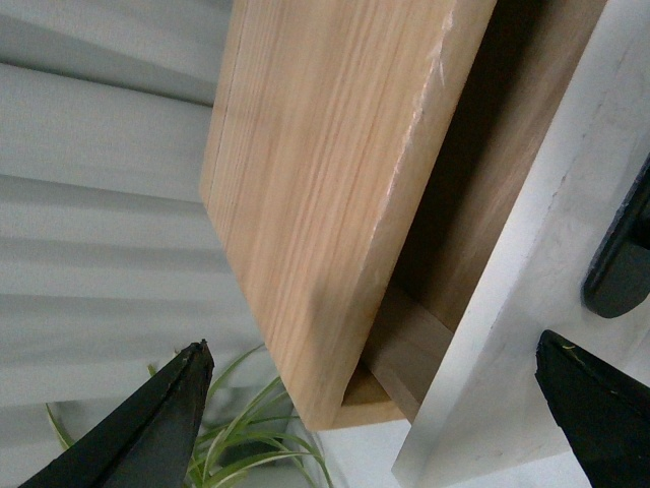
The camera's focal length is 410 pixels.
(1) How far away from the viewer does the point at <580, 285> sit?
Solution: 9.4 cm.
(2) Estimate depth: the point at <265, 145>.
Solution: 20.1 cm.
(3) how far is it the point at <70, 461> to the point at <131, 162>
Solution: 34.2 cm.
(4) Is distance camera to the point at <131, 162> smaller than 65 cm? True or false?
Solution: True.
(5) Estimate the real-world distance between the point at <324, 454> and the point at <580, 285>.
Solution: 50.1 cm.
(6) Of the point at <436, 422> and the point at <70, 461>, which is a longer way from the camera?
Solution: The point at <436, 422>.
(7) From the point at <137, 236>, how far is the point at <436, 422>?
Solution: 38.0 cm.
